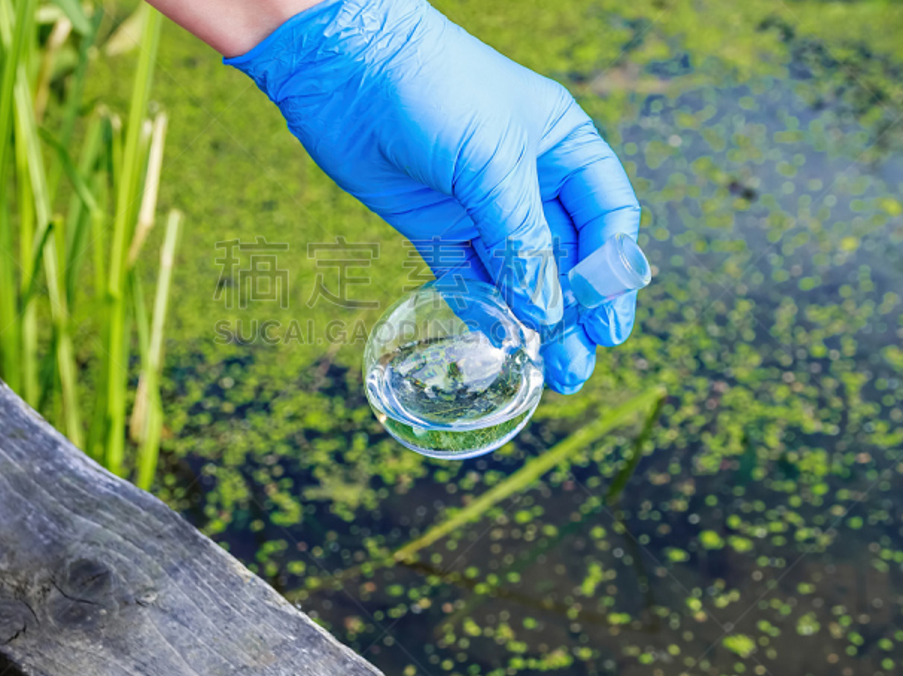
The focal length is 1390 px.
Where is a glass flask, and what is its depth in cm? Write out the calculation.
Location: (477, 356)
Edge pixels: (379, 416), (644, 255)
Span in pixels = √((644 - 379)² + (416 - 255)²) = 310 px
True span ≈ 11.8 cm
Depth = focal length · true span / span in pixels = 1390 · 11.8 / 310 = 52.9 cm
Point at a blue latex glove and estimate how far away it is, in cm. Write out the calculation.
Location: (453, 149)
Edge pixels: (306, 11), (632, 319)
Span in pixels = √((632 - 306)² + (319 - 11)²) = 448 px
True span ≈ 17.0 cm
Depth = focal length · true span / span in pixels = 1390 · 17.0 / 448 = 52.7 cm
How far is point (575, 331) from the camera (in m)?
0.558
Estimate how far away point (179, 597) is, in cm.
41.1
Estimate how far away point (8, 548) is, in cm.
42.3
